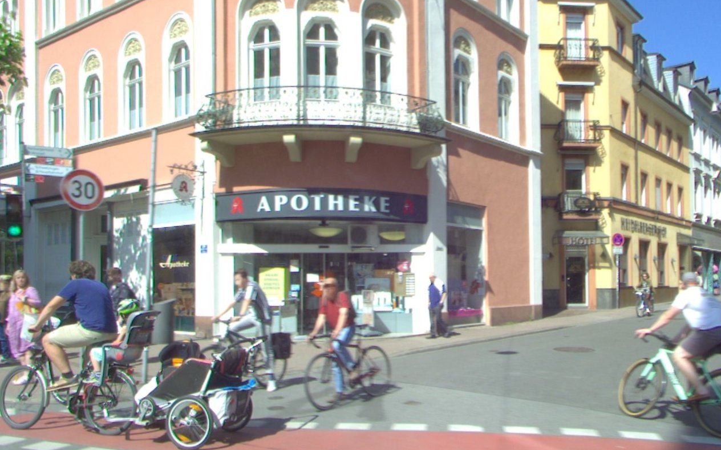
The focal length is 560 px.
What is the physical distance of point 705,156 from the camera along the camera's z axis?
36.3 metres

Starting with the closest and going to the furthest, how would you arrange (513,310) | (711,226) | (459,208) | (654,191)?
(459,208) → (513,310) → (654,191) → (711,226)

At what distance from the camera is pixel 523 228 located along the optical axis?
19.0 metres

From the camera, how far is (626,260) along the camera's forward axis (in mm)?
25760

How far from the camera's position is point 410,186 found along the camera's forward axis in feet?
49.8

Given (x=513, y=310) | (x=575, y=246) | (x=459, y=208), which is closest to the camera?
(x=459, y=208)

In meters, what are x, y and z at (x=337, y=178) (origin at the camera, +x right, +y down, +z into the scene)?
(-0.56, -1.14, 14.42)

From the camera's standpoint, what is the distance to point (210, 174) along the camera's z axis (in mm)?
15370

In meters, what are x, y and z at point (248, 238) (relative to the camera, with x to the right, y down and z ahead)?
(-3.04, 0.39, 15.73)

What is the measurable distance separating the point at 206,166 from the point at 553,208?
15.5 m

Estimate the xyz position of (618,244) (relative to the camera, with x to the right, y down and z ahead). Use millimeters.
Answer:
(11487, 796, 24080)

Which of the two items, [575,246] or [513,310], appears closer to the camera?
[513,310]

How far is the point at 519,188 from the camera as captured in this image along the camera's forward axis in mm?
18993

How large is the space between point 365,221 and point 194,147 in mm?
5043

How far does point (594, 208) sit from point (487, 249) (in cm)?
962

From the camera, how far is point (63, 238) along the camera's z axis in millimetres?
20388

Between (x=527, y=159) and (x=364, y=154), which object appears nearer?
(x=364, y=154)

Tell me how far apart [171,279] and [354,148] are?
718cm

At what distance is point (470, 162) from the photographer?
17.0m

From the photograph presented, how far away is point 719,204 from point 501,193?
28.9 metres

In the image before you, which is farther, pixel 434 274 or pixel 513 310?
pixel 513 310

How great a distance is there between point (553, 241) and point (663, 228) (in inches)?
359

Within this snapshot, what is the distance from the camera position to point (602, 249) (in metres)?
24.1
